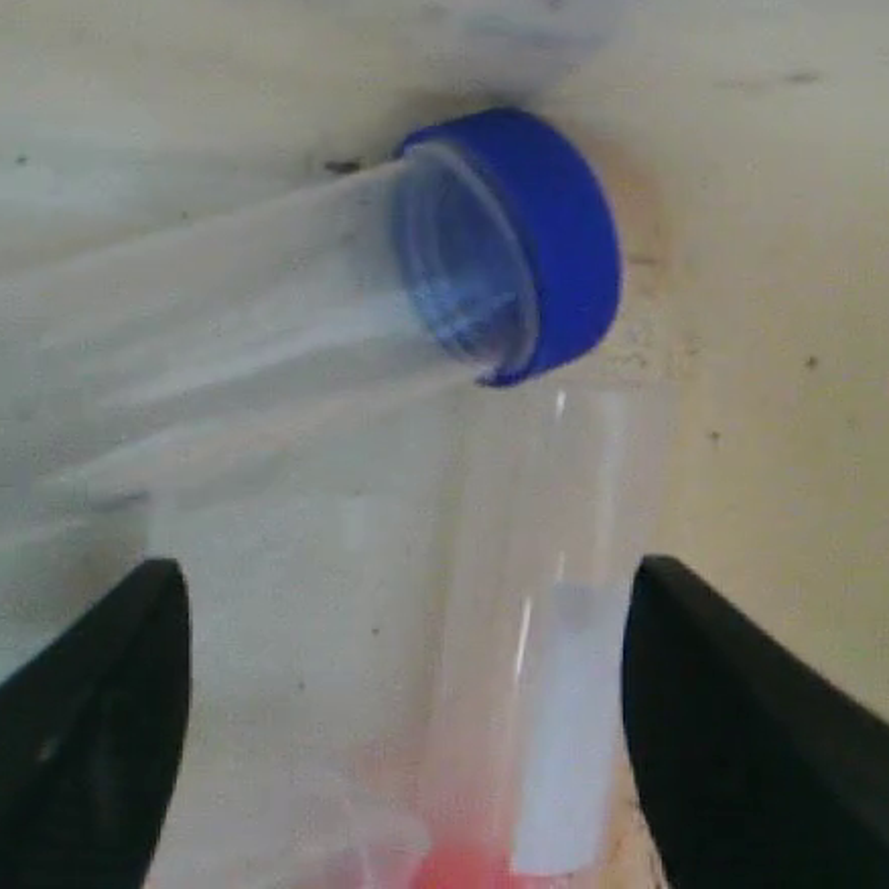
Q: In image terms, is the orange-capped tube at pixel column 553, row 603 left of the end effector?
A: No
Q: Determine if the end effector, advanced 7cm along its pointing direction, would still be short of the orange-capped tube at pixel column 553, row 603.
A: No
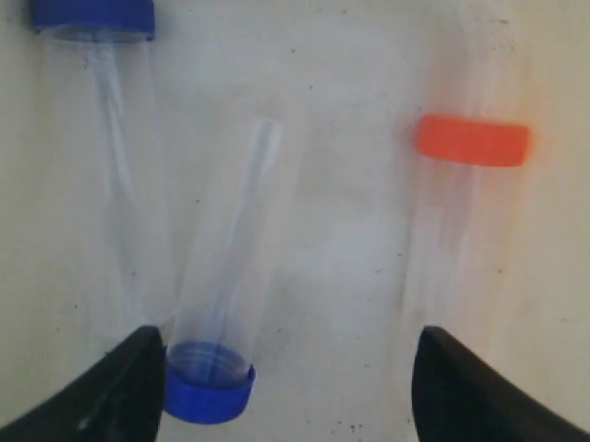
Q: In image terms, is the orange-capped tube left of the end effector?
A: No
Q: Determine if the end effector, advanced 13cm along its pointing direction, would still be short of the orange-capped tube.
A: No
